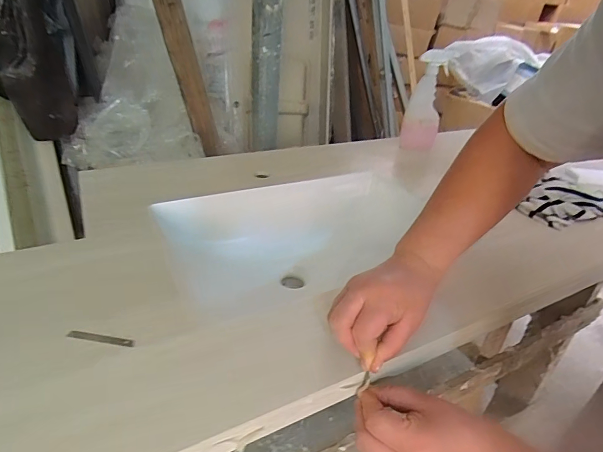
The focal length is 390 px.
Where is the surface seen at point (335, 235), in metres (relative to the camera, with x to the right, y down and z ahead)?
(0.070, 0.019, 0.802)

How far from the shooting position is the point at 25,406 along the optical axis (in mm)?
333

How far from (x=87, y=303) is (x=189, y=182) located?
354mm

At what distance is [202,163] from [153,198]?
15.8 cm

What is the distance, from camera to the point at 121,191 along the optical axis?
0.66 m

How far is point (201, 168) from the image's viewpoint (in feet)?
2.59

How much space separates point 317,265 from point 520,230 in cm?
36.9

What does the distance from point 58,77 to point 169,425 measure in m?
1.33

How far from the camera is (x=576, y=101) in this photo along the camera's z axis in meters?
0.33

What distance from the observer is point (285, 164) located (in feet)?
2.84

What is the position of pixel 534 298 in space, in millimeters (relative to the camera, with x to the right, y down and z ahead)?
(318, 99, 527)

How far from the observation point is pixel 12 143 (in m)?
1.37

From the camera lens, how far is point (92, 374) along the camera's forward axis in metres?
0.36

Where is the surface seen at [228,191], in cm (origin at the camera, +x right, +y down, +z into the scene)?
(-13.3, -6.2, 70.7)

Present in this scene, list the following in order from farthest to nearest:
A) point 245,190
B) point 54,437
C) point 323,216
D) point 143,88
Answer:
point 143,88 > point 323,216 > point 245,190 > point 54,437

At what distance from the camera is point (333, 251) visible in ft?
2.62

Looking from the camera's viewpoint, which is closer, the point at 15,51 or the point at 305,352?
the point at 305,352

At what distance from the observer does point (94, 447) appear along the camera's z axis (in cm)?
30.7

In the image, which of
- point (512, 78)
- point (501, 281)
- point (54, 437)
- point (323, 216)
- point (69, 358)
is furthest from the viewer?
point (512, 78)

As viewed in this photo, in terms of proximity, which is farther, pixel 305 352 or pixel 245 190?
pixel 245 190

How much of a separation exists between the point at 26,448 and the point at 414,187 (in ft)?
2.61

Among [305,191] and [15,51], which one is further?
[15,51]

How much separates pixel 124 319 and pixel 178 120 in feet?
4.42
